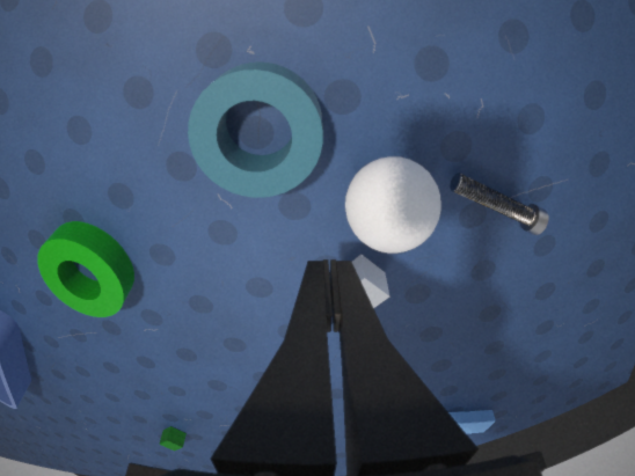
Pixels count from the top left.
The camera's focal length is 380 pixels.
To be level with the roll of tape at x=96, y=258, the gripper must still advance 0.030 m.
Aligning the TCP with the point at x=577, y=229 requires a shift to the right.
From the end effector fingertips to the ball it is 0.037 m.
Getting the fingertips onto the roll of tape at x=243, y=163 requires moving 0.037 m left, 0.033 m up and 0.032 m forward.
